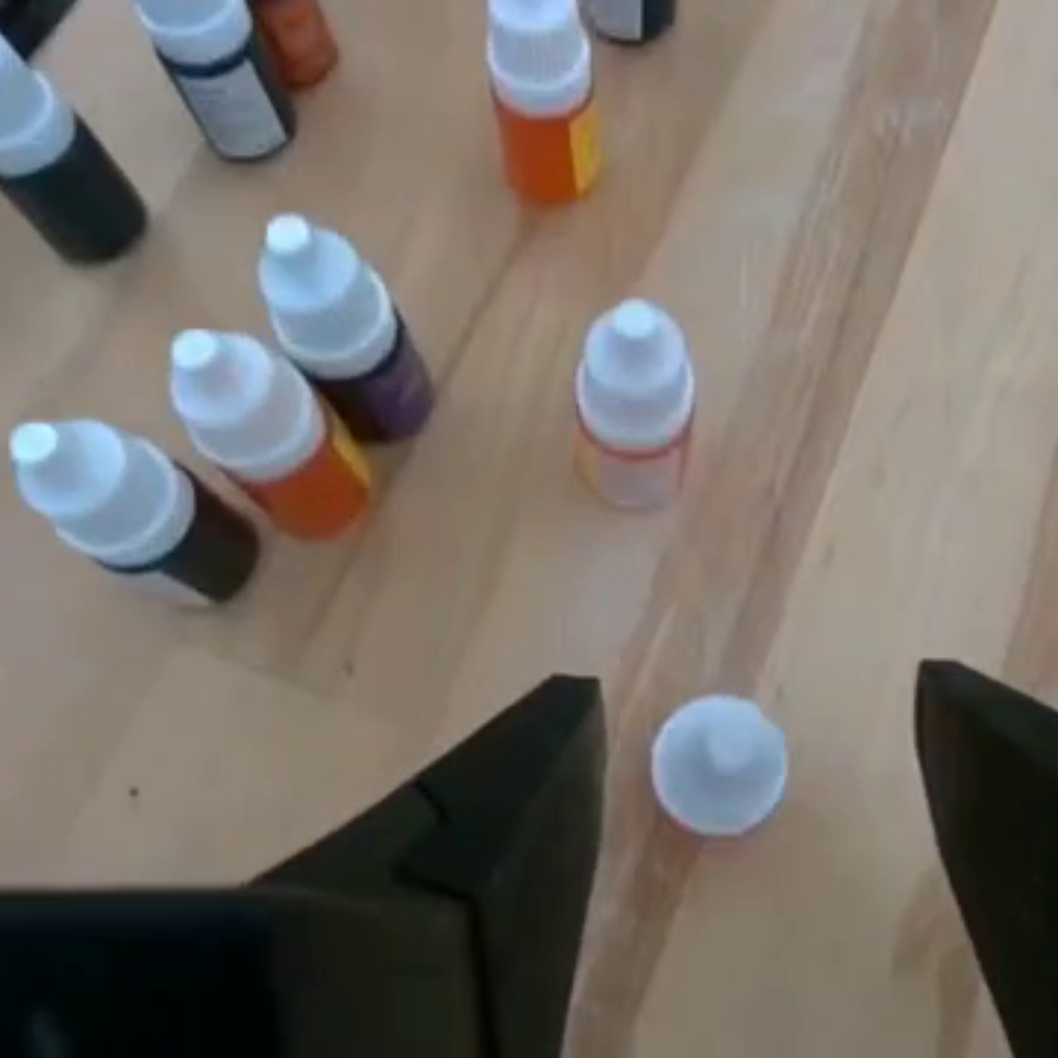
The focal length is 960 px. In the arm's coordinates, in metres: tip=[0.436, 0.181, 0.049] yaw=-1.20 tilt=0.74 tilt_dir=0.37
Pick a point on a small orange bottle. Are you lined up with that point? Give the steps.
Small orange bottle: at (545, 119)
Spot straight below the gripper: (748, 731)
Gap right in the image ≈ -0.032 m
Gap up in the image ≈ 0.105 m
Image right, in the arm's axes = (cos(yaw), sin(yaw)) = (cos(-1.20), sin(-1.20)) = (0.362, -0.932)
Image up, in the arm's axes = (-sin(yaw), cos(yaw)) = (0.932, 0.362)
Move = gap right × image right + gap up × image up = -0.032 × (0.362, -0.932) + 0.105 × (0.932, 0.362) = (0.086, 0.068) m
New position = tip + move = (0.436, 0.181) + (0.086, 0.068) = (0.522, 0.249) m
Length of the move = √(0.086² + 0.068²) = 0.110 m
Lined up (within 0.02 m)? 0.110 ≥ 0.02, so no
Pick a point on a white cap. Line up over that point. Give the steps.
White cap: at (721, 765)
Spot straight below the gripper: (748, 731)
Gap right in the image ≈ -0.004 m
Gap up in the image ≈ -0.005 m
Image right, in the arm's axes = (cos(yaw), sin(yaw)) = (cos(-1.20), sin(-1.20)) = (0.362, -0.932)
Image up, in the arm's axes = (-sin(yaw), cos(yaw)) = (0.932, 0.362)
Move = gap right × image right + gap up × image up = -0.004 × (0.362, -0.932) + (-0.005) × (0.932, 0.362) = (-0.006, 0.002) m
New position = tip + move = (0.436, 0.181) + (-0.006, 0.002) = (0.430, 0.183) m
Length of the move = √((-0.006)² + 0.002²) = 0.006 m
Lined up already (within 0.02 m)? 0.006 < 0.02, so yes
